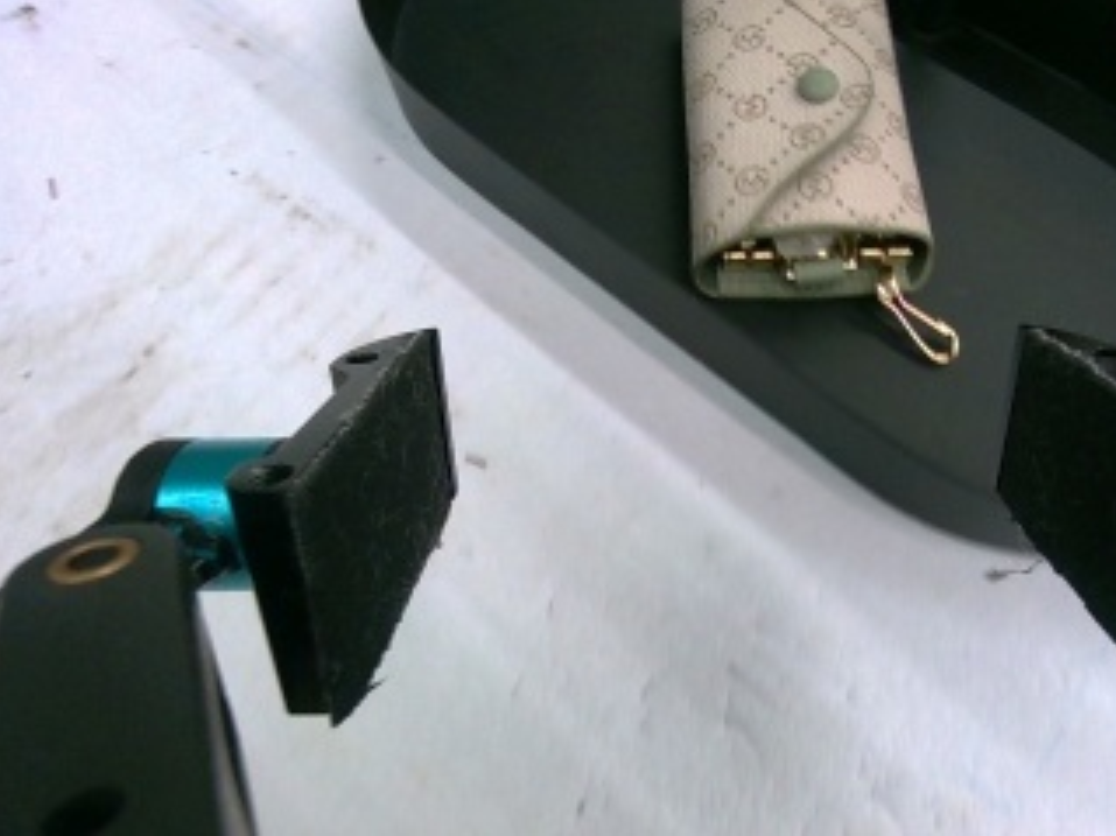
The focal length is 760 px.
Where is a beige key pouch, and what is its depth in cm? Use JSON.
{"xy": [806, 145], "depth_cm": 18.5}
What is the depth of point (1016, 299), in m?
0.207
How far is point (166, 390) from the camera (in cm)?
19.3
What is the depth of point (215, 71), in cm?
24.0
